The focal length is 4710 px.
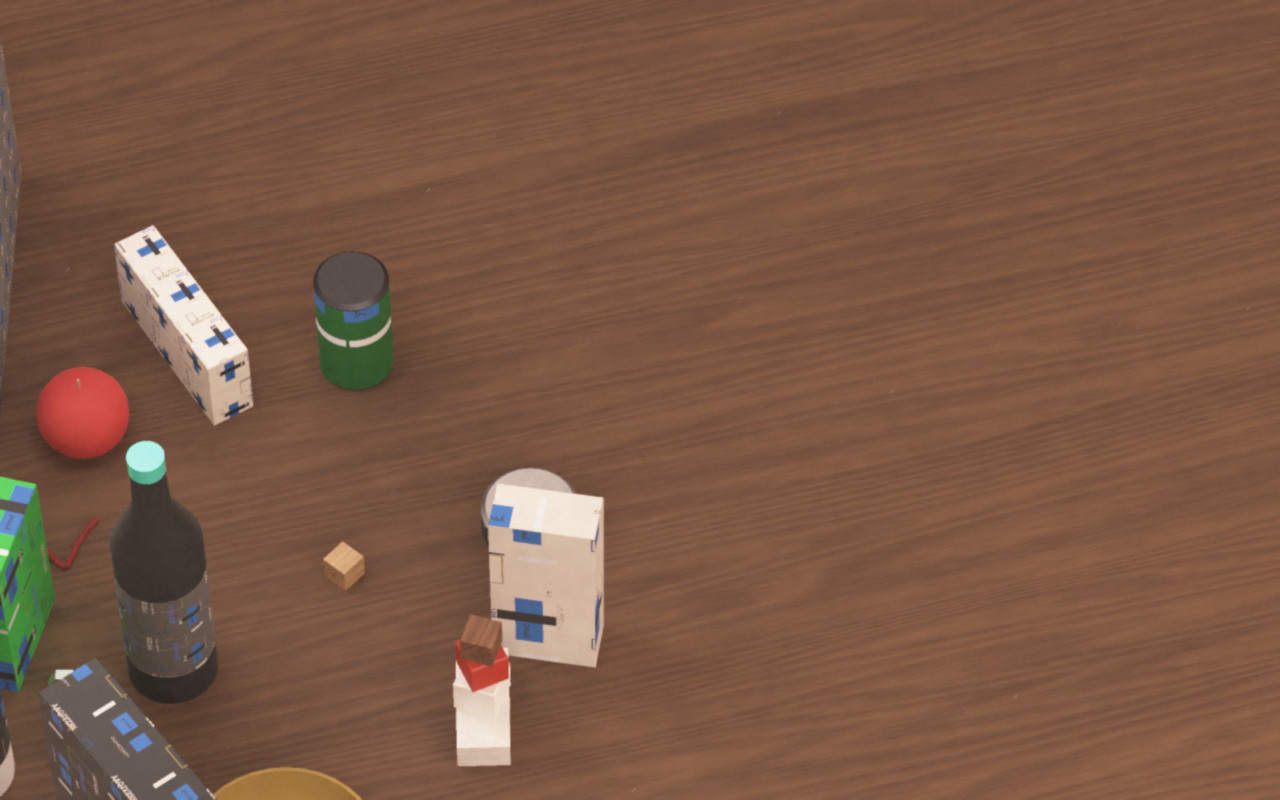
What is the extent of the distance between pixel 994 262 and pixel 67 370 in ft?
2.75

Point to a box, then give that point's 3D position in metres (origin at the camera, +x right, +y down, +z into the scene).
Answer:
(547, 573), at (-0.076, 0.143, 3.889)

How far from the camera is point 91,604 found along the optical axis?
13.208 ft

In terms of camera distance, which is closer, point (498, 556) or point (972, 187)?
point (498, 556)

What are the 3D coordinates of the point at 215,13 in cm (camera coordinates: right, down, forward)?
(-39.9, -36.3, 443.0)

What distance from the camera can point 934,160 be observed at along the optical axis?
14.195 feet

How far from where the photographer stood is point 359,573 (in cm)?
403.9

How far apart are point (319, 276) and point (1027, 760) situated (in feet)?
2.44

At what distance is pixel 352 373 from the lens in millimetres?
4140

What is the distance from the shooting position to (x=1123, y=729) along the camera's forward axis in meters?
3.96

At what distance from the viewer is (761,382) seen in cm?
417.2

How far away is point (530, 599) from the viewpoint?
12.871 feet

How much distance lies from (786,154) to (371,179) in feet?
1.25

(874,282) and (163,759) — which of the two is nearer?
(163,759)

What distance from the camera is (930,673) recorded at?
3.99 metres

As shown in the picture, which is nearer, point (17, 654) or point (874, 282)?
point (17, 654)

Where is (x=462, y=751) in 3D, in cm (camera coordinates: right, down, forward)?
(-14.7, 29.2, 391.2)

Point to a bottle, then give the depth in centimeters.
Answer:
(162, 586), 382.7 centimeters

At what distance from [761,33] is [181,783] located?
3.803ft
